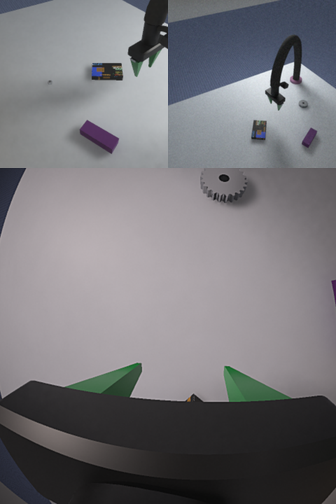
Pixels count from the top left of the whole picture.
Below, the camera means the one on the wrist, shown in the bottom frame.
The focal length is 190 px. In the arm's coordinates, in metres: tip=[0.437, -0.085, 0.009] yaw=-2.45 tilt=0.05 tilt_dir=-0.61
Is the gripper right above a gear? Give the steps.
Gear: pixel (223, 188)
Spot straight below the gripper: (188, 343)
Offset right in the image ~ 0.037 m
Offset up in the image ~ 0.192 m
Image right, in the arm's axes = (cos(yaw), sin(yaw)) = (cos(-2.45), sin(-2.45)) = (-0.770, -0.638)
Image up, in the arm's axes = (-sin(yaw), cos(yaw)) = (0.638, -0.770)
Move = offset right * image right + offset up * image up = 0.037 * (-0.770, -0.638) + 0.192 * (0.638, -0.770) = (0.094, -0.171) m
Target = tip + move = (0.437, -0.085) + (0.094, -0.171) = (0.531, -0.256) m
Distance to move = sqrt(0.094**2 + (-0.171)**2) = 0.195 m
Lined up (within 0.02 m)? 0.195 >= 0.02, so no
